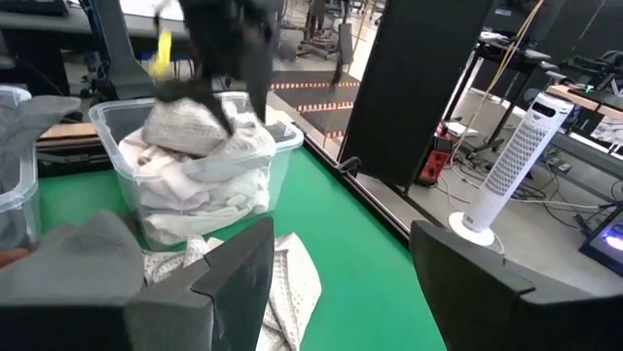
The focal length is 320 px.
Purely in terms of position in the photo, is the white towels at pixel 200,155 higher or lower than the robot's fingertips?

Higher.

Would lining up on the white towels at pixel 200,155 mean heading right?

Nope.

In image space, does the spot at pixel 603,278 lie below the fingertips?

Yep.

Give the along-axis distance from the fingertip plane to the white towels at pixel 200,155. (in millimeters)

315 mm.

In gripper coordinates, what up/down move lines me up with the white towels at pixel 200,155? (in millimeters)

Down by 69 mm.

